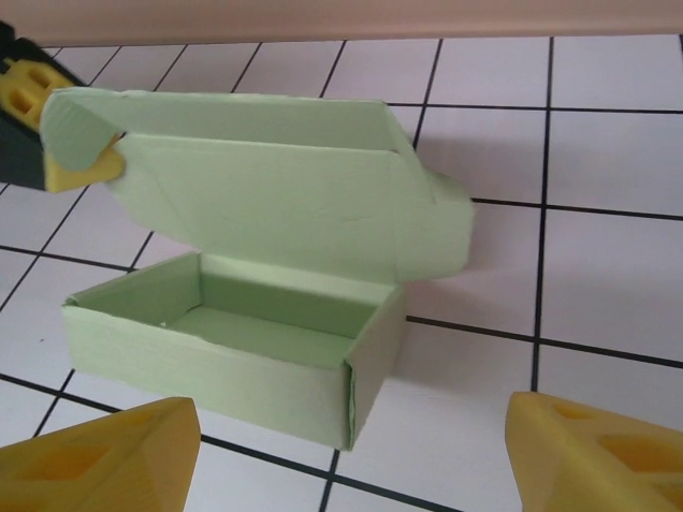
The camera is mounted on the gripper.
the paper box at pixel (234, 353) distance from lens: 17.2 cm.
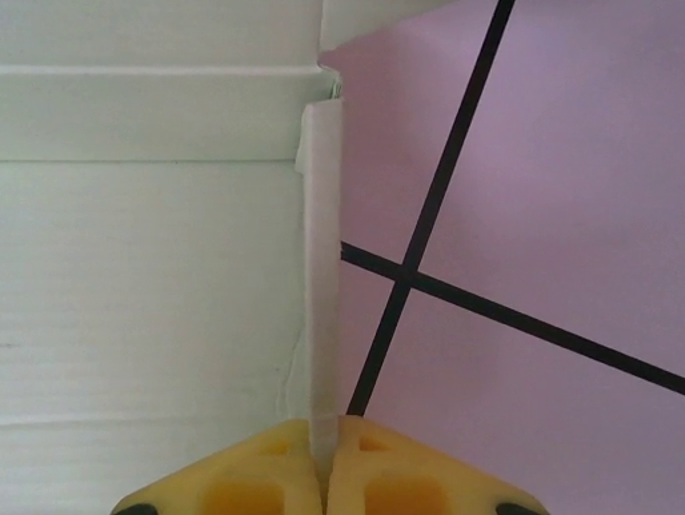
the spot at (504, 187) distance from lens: 12.7 cm.
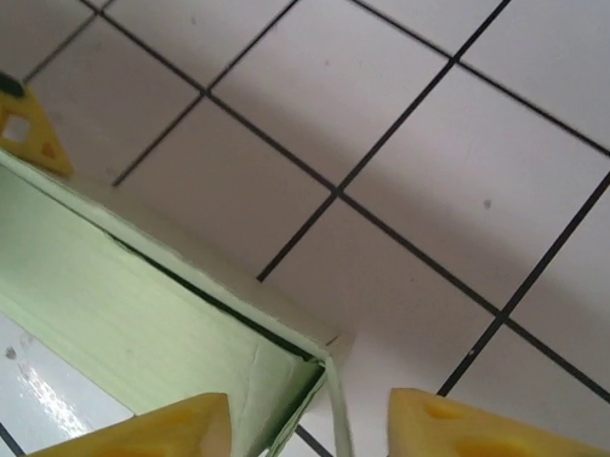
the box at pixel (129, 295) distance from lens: 13.6 cm.
